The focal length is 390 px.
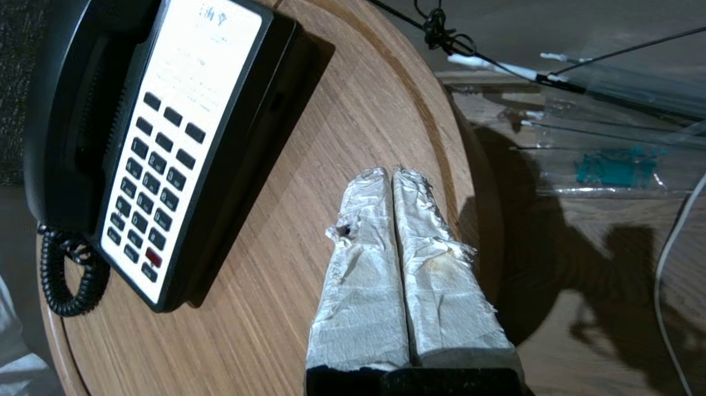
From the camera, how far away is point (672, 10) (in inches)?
17.03

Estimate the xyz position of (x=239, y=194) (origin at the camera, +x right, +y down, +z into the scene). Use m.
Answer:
(-0.076, -0.002, 0.264)

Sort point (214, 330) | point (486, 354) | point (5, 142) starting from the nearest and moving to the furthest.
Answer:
point (486, 354)
point (214, 330)
point (5, 142)

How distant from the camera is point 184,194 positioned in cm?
24.3

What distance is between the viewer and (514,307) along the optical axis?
75.0 centimetres

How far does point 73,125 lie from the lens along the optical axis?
25.4 cm

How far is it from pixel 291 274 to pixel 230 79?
12.6cm

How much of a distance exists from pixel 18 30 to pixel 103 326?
0.382 m

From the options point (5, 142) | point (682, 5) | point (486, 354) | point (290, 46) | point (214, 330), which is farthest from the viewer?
point (5, 142)

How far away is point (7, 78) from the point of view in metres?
0.464

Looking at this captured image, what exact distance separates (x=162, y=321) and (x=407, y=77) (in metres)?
0.261

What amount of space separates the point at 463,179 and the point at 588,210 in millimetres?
597

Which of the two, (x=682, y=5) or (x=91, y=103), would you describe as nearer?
(x=91, y=103)

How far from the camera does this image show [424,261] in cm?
8.6

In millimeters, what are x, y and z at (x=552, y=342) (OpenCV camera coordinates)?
(372, 270, 723)

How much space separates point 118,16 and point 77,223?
151 millimetres

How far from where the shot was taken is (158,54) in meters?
0.246

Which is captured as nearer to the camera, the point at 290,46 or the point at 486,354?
the point at 486,354

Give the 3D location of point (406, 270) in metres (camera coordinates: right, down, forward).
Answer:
(0.011, 0.016, 0.085)

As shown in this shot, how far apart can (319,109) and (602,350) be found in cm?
71.4

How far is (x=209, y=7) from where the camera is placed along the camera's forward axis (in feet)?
0.743

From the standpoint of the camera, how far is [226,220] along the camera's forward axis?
26.5 cm

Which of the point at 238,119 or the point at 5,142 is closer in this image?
the point at 238,119
